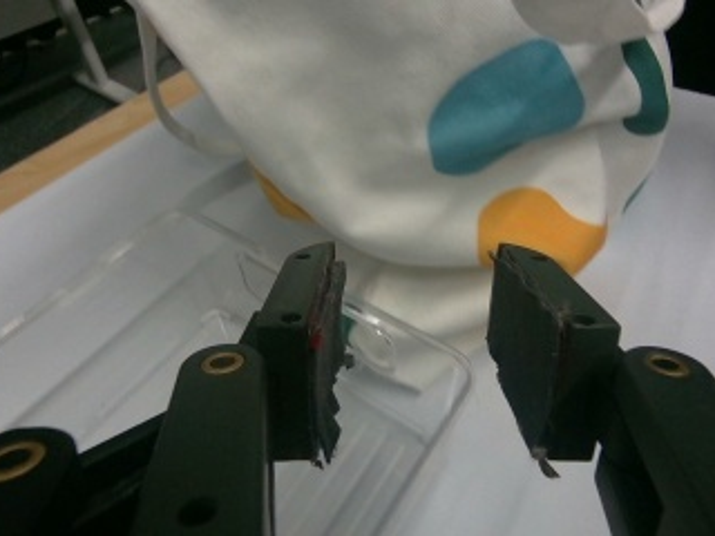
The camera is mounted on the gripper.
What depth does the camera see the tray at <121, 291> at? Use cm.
29.5
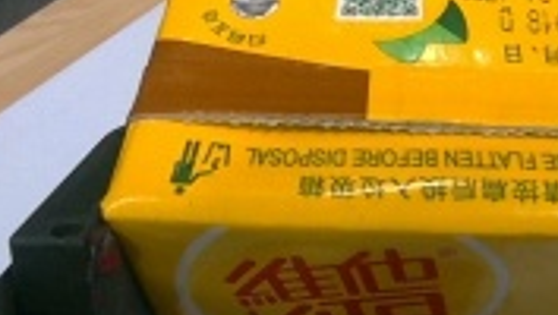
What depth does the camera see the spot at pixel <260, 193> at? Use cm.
7.1
